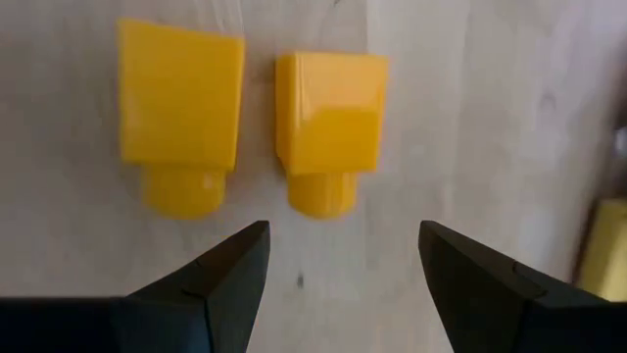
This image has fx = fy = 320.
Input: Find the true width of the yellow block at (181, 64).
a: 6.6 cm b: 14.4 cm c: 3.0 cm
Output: c: 3.0 cm
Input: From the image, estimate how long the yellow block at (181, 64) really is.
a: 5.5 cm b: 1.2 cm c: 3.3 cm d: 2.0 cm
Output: a: 5.5 cm
